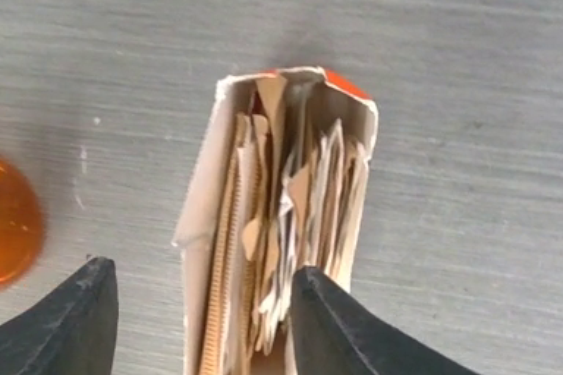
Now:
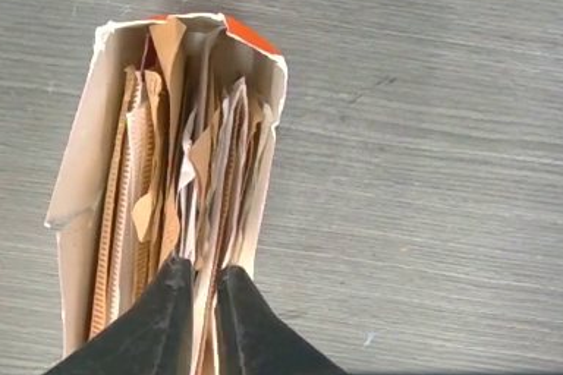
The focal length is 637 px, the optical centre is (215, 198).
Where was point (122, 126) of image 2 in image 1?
[234, 162]
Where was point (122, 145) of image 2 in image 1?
[234, 179]
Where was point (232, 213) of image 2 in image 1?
[330, 237]
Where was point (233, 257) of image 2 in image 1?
[332, 274]
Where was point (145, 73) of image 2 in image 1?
[254, 117]
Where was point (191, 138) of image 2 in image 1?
[290, 174]
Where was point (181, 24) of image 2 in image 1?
[283, 78]
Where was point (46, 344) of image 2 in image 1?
[157, 367]
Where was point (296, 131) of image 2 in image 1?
[389, 172]
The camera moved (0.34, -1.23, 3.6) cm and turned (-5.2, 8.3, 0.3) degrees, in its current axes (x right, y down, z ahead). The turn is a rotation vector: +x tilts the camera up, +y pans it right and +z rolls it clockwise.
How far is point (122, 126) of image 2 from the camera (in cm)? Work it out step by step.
In image 1: (234, 162)
Lens distortion: small
Corrected for the turn = (234, 162) rotated by (5.2, -8.3, -0.3) degrees = (141, 103)
Shift in y = 103 - 126 = -23 px
Pixels from centre = 103 - 198 = -95 px
Depth = (focal length * move down - pixels from centre * move ahead) / shift = (637 * (-1.23) - (-95) * 3.6) / (-23) = (-783.51 - (-342)) / (-23) = -441.51 / (-23) = 19.2 cm
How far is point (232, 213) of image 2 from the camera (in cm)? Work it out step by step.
In image 1: (330, 237)
Lens distortion: small
Corrected for the turn = (330, 237) rotated by (5.2, -8.3, -0.3) degrees = (236, 179)
Shift in y = 179 - 213 = -34 px
Pixels from centre = 179 - 198 = -19 px
Depth = (focal length * move down - pixels from centre * move ahead) / shift = (637 * (-1.23) - (-19) * 3.6) / (-34) = (-783.51 - (-68.4)) / (-34) = -715.11 / (-34) = 21.0 cm
